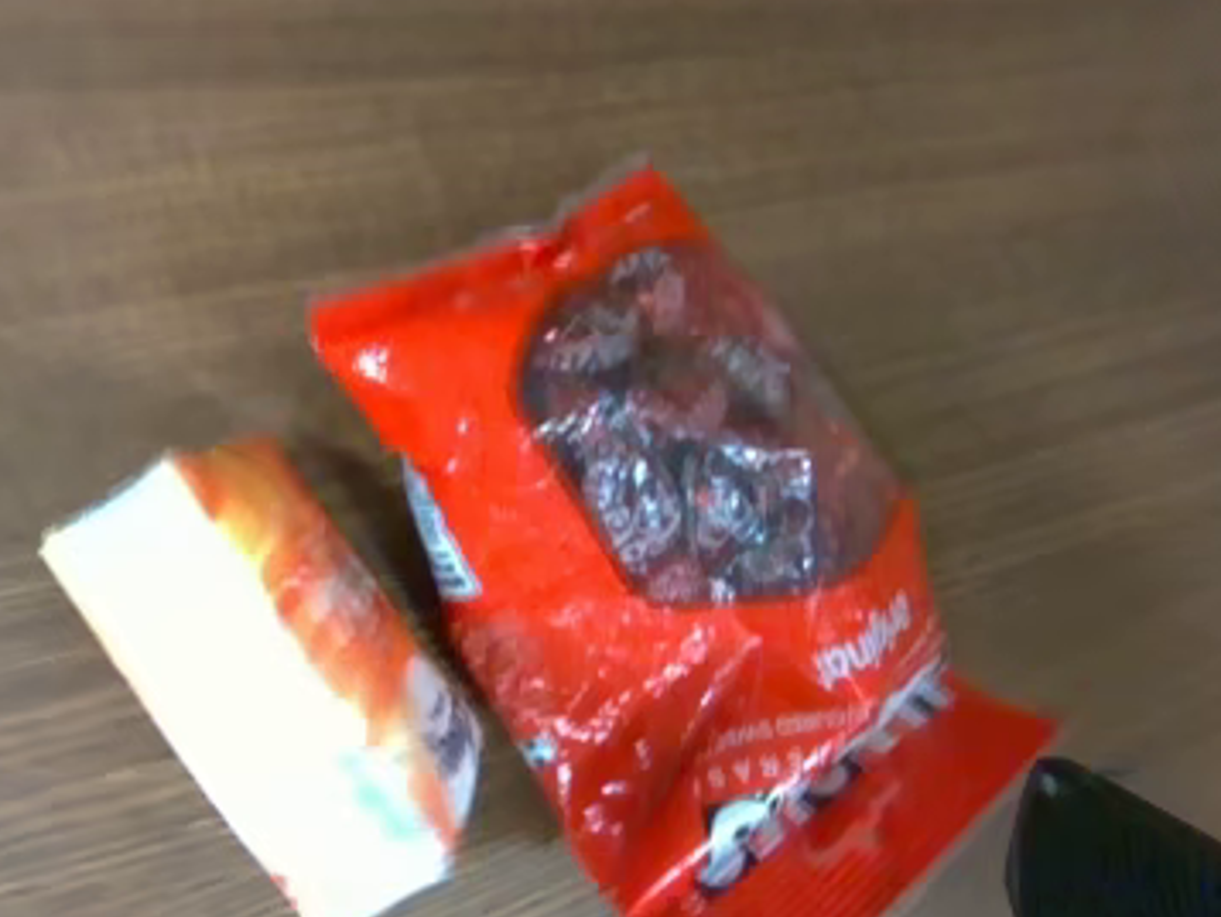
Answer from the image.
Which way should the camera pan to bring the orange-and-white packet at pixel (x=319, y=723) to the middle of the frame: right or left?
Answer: left
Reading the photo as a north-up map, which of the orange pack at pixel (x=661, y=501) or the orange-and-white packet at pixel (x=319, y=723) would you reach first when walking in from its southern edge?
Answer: the orange-and-white packet
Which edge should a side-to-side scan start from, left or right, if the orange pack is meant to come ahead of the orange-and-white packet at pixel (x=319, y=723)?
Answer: right
